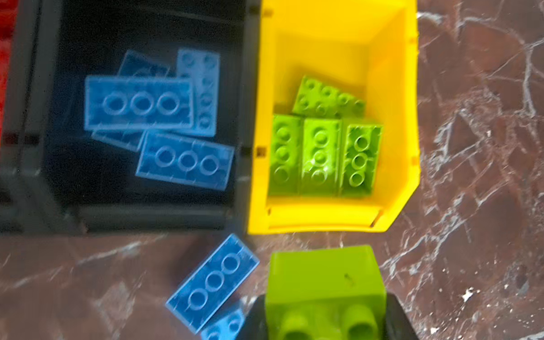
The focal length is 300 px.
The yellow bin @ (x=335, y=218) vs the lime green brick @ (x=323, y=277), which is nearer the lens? the lime green brick
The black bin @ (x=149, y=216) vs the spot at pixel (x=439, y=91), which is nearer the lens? the black bin @ (x=149, y=216)
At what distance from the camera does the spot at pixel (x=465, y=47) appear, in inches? around 12 in
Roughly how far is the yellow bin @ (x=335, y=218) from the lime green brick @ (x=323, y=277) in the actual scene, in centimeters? around 16 cm
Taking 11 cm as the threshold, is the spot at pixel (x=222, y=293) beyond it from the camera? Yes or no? yes
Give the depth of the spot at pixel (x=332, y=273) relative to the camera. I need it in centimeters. around 9 cm
